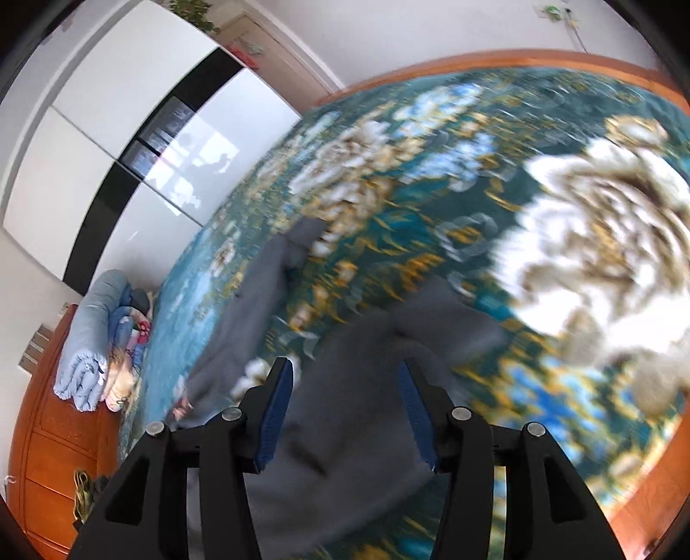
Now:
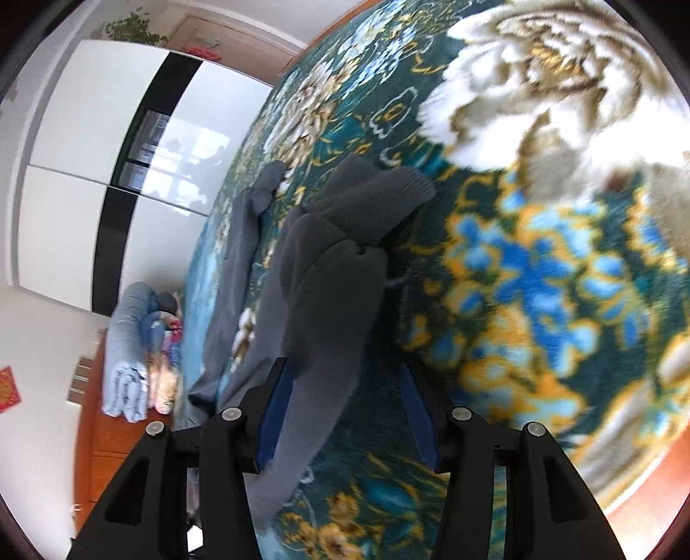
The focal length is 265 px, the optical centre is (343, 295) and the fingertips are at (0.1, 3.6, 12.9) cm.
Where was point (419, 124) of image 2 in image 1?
[490, 262]
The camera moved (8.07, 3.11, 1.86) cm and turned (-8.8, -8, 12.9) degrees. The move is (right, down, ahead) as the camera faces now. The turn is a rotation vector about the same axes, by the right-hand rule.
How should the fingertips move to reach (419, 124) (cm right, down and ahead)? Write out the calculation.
Match in image 1: (490, 262)
Lens distortion: too large to triangulate
Depth by eye ≈ 14.2 cm
Right of the camera ≈ 5.0 cm
Down from the camera ≈ -11.2 cm
Offset = (right, down, depth) − fingertips = (5.0, -11.2, 14.2) − (0.1, 3.6, 12.9) = (4.9, -14.8, 1.3) cm
Would closing now pinch that exact spot? no
